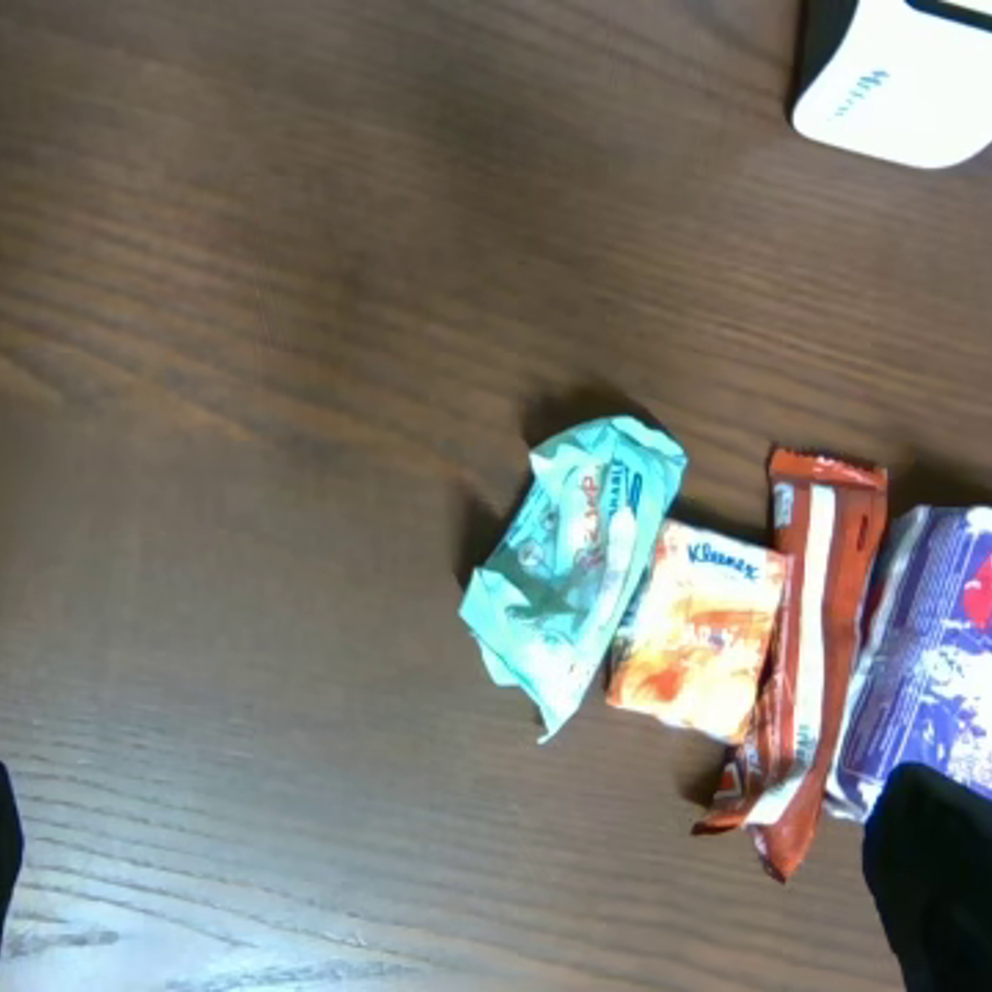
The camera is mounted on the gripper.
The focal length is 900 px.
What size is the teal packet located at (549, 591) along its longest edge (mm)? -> 110 millimetres
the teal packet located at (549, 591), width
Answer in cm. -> 5 centimetres
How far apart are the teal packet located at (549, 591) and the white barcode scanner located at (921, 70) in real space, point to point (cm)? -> 25 centimetres
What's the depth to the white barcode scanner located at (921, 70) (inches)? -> 14 inches
